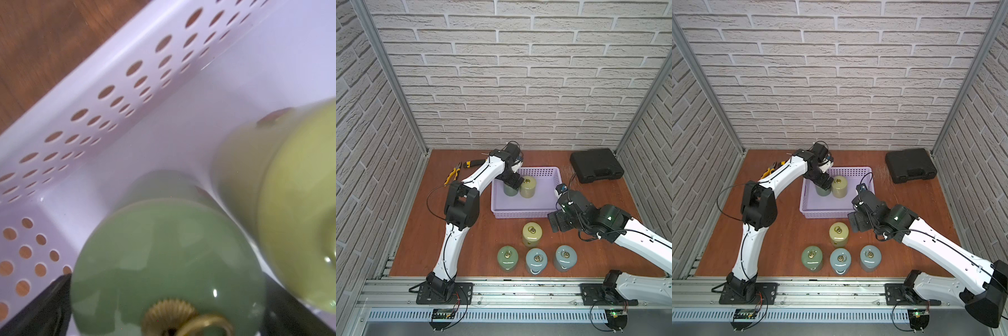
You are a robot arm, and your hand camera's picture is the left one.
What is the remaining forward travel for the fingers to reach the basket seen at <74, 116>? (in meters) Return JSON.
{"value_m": 0.022}
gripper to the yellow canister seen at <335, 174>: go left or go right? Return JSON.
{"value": "right"}
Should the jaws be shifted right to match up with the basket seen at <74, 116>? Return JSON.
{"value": false}
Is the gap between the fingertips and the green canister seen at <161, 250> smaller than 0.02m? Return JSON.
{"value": false}
